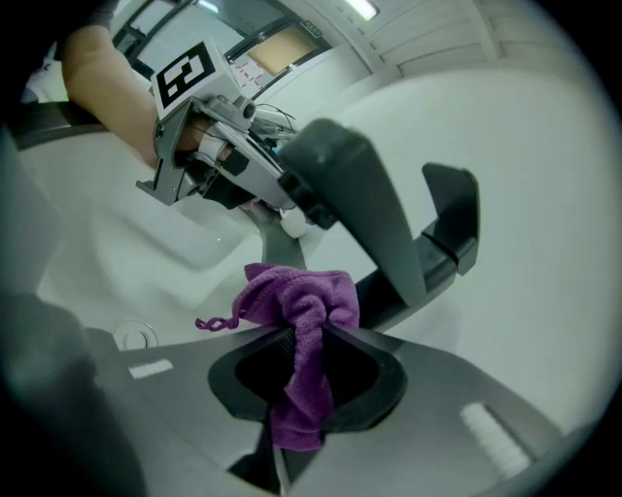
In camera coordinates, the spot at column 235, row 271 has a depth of 22.3 cm.
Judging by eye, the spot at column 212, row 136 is 8.8 cm from the camera.
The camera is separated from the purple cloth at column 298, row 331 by 9.4 cm.
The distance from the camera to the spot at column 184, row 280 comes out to 18.9 cm.
